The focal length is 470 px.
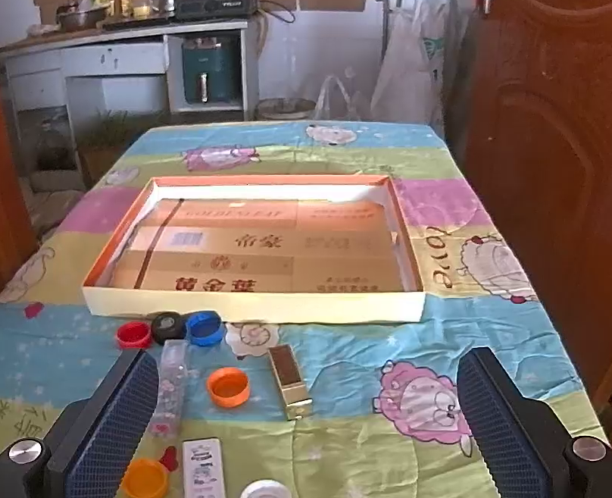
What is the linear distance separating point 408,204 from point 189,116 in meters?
1.61

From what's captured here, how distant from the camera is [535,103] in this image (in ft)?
2.76

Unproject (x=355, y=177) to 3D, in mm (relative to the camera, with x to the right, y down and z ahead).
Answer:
(60, -86, 560)

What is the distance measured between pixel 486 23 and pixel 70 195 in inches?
54.88

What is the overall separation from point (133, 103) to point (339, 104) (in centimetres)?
115.5

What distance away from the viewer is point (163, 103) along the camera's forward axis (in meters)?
2.12

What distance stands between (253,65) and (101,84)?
792mm

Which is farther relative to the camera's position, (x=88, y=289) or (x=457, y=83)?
(x=457, y=83)

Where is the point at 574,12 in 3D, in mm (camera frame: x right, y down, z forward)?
(471, -409, 643)

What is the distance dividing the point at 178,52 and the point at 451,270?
172.2cm

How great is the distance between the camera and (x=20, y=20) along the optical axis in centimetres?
205.3

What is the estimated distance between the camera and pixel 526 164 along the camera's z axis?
0.92 m

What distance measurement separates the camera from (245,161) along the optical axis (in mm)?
695

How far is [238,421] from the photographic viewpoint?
12.14 inches

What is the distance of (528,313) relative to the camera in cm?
39.5

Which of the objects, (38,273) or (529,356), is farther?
(38,273)

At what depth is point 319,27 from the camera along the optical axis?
2094mm

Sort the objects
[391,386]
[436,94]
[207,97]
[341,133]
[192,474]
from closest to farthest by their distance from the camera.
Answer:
1. [192,474]
2. [391,386]
3. [341,133]
4. [436,94]
5. [207,97]

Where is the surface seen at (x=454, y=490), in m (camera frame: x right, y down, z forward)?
(0.093, 0.152, 0.256)

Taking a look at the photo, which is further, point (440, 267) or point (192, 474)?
point (440, 267)

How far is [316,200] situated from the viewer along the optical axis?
0.57 metres

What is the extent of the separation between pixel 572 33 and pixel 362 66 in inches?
62.93

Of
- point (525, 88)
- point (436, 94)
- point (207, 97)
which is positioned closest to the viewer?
point (525, 88)
